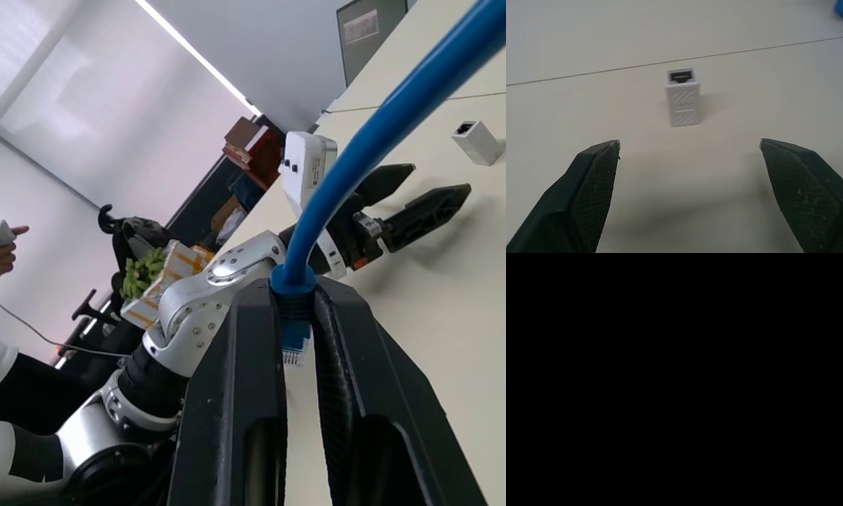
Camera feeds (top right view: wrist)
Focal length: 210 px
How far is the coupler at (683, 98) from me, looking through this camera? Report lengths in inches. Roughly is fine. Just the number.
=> 5
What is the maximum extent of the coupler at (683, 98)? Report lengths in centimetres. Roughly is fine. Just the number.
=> 4
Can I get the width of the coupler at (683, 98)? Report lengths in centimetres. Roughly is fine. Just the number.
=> 2
